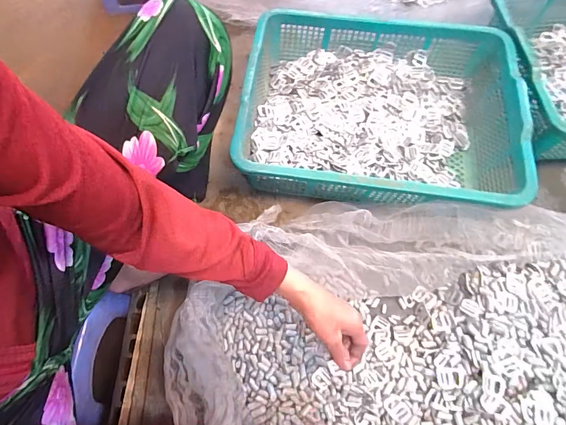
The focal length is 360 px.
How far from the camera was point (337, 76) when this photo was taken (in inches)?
29.50

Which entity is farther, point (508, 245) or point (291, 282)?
point (508, 245)

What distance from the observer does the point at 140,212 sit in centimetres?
32.4

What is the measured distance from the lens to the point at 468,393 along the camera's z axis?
50.8 cm

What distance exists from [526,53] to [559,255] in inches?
14.62

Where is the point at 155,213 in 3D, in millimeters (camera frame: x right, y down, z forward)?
(-123, 1, 332)

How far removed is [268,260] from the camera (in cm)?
40.5

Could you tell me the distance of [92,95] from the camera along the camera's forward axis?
1.155ft

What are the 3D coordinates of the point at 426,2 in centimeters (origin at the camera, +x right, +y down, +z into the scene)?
(36.0, -53.3, 94.5)

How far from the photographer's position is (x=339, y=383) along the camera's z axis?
524 millimetres

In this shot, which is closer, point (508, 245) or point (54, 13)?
point (508, 245)

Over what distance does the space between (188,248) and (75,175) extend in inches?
5.53

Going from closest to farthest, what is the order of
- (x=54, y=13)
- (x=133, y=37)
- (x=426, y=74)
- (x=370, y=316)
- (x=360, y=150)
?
1. (x=133, y=37)
2. (x=370, y=316)
3. (x=360, y=150)
4. (x=426, y=74)
5. (x=54, y=13)

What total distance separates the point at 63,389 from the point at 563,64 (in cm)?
112.2

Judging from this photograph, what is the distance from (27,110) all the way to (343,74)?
65.1 cm

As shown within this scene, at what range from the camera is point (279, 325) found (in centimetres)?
54.9

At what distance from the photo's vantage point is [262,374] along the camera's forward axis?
519mm

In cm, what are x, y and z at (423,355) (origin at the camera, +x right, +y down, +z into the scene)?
(20.9, 21.5, 56.4)

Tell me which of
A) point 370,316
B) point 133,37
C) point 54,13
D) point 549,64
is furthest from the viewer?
point 54,13

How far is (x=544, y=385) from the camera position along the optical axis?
49.4 cm

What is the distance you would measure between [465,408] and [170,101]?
0.548 meters

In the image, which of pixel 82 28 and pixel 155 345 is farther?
pixel 82 28

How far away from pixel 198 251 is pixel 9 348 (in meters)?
0.172
